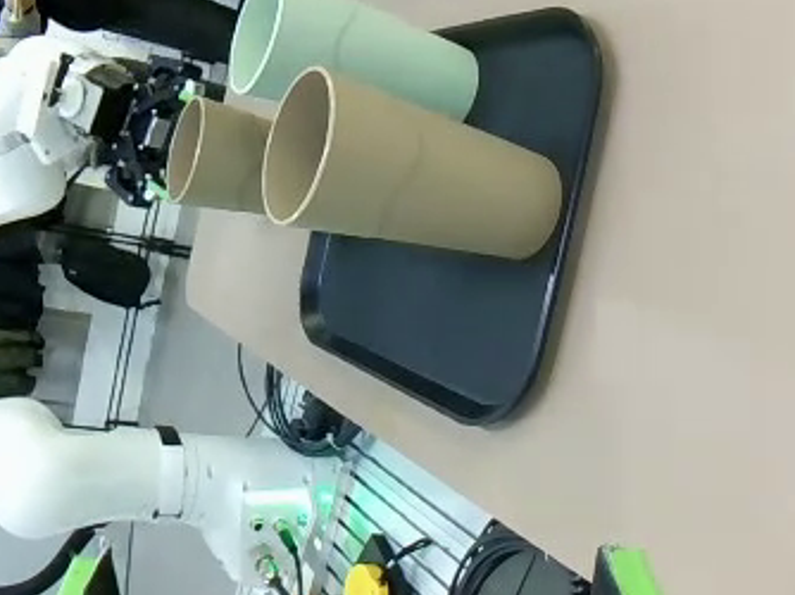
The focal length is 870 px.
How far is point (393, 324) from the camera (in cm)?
64.4
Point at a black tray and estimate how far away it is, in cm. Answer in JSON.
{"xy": [451, 327], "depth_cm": 57.9}
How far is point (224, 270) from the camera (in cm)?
101.7
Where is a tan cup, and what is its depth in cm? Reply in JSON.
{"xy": [365, 163], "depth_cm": 42.3}
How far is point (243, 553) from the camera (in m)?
1.005
